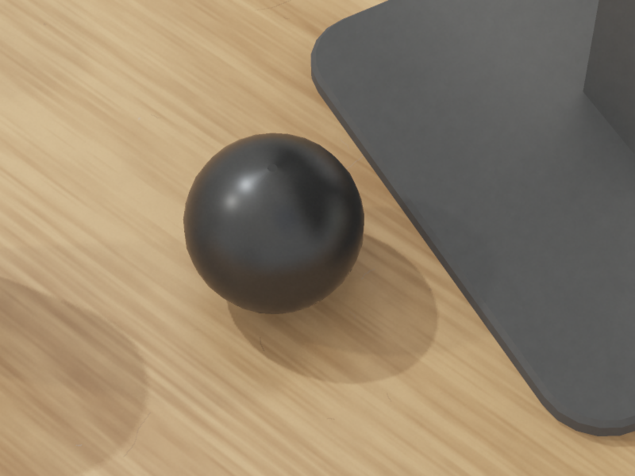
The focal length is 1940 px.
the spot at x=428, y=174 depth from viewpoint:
759 mm.
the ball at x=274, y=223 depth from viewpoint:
682 mm.
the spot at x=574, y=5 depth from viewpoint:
810 mm.
